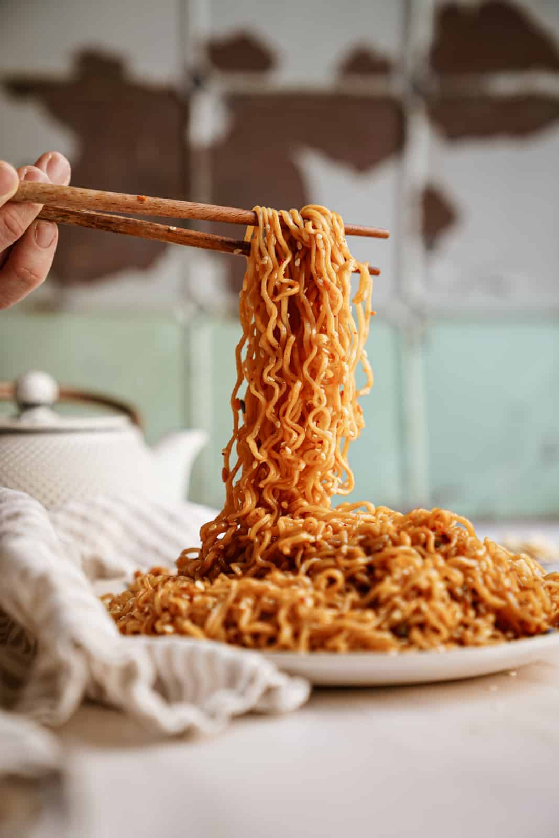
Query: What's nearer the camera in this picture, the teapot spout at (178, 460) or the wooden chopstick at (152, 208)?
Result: The wooden chopstick is closer.
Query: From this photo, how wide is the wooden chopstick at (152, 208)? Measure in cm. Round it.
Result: That'd be about 1 centimeter.
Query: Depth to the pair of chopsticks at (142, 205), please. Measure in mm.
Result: The camera is 623 millimeters from the pair of chopsticks at (142, 205).
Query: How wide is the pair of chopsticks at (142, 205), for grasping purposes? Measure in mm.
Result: 22 millimeters or so.
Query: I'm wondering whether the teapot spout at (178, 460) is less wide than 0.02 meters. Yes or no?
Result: no
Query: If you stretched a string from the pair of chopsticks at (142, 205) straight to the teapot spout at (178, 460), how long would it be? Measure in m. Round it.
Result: I get 0.30 meters.
